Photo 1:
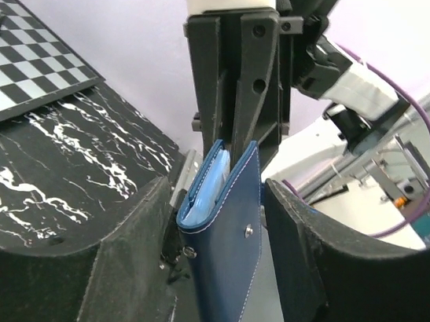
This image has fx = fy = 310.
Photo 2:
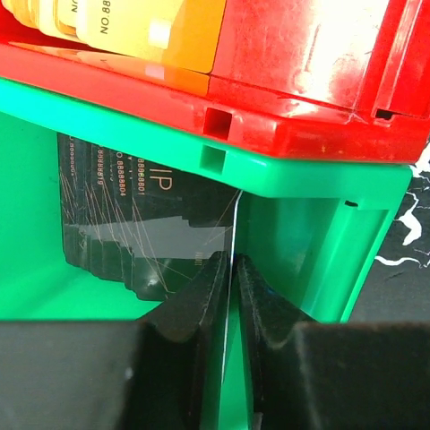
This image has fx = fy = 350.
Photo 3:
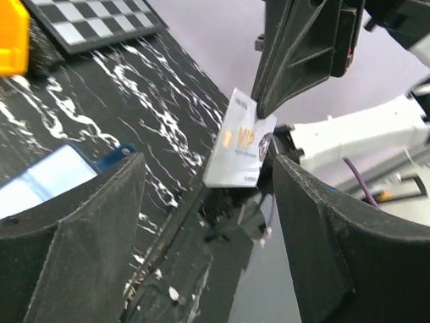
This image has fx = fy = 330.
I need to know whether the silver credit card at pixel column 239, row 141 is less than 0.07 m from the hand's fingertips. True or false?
True.
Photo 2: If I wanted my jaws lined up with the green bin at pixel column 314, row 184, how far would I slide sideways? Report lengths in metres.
right by 0.024
